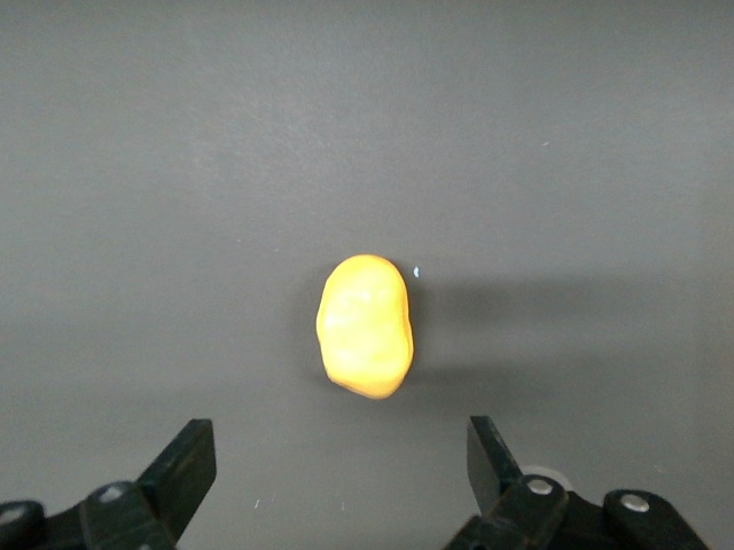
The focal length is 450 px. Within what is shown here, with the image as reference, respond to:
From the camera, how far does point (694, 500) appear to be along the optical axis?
13.23 inches

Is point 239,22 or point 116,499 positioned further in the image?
point 239,22

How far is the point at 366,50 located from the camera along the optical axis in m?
0.296

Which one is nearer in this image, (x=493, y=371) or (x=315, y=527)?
(x=493, y=371)

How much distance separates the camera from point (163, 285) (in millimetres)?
324

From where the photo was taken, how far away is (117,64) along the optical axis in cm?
30.1

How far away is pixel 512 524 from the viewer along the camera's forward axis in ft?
0.296

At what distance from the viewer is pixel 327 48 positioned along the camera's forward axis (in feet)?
0.972

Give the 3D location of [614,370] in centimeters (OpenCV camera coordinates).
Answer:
(17.8, 6.6, 32.3)

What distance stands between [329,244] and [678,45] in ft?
0.871

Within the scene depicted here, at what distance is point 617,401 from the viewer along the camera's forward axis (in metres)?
0.327

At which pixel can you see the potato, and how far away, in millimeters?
(364, 325), 272 millimeters

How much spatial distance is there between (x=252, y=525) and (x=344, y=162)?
290mm

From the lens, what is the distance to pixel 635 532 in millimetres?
89

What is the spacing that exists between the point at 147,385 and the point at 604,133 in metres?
0.376

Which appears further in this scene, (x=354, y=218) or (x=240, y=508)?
(x=240, y=508)

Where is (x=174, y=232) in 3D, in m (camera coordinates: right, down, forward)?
(-0.140, -0.034, 0.318)

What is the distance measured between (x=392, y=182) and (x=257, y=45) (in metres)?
0.129
